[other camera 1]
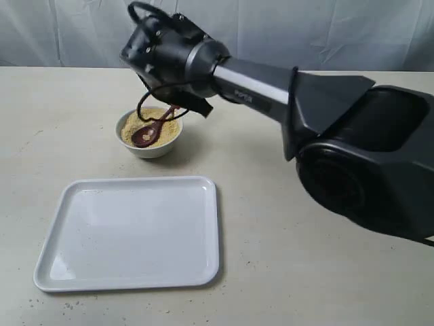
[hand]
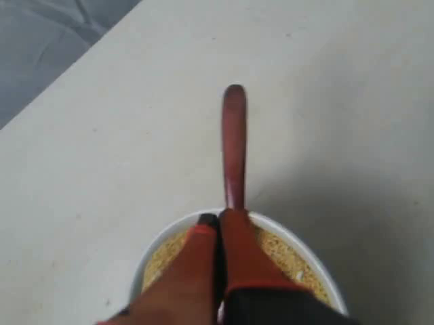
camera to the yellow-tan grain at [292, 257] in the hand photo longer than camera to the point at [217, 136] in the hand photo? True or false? false
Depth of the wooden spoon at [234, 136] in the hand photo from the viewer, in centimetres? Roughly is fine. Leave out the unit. 19
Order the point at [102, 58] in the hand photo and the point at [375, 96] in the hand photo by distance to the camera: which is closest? point at [375, 96] in the hand photo
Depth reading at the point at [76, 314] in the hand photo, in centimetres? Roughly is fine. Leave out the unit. 28
